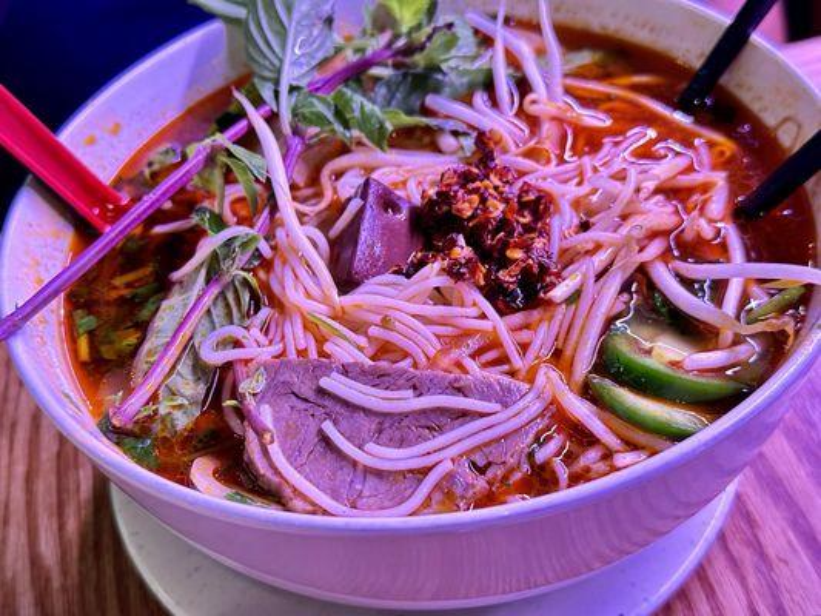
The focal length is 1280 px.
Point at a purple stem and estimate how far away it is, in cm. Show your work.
Location: (193, 318)
Edge pixels: (122, 428), (304, 142)
Span in pixels = sqrt((304 - 122)^2 + (428 - 142)^2) = 339 px
True span: about 8.9 cm
Distance = focal length * true span / span in pixels = 1280 * 8.9 / 339 = 33.6 cm
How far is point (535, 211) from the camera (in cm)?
35.1
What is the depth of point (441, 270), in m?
0.34
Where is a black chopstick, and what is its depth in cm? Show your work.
Location: (783, 180)
Edge pixels: (741, 217), (820, 145)
Span in pixels = sqrt((820 - 741)^2 + (217 - 145)^2) = 107 px
True span: about 2.8 cm
Distance = focal length * true span / span in pixels = 1280 * 2.8 / 107 = 33.5 cm
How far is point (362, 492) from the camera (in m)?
0.30
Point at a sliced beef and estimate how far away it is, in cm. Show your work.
Location: (382, 430)
Edge pixels: (250, 436), (530, 442)
Span in pixels = sqrt((530 - 250)^2 + (442 - 436)^2) = 280 px
True span: about 6.9 cm
Distance = focal length * true span / span in pixels = 1280 * 6.9 / 280 = 31.5 cm
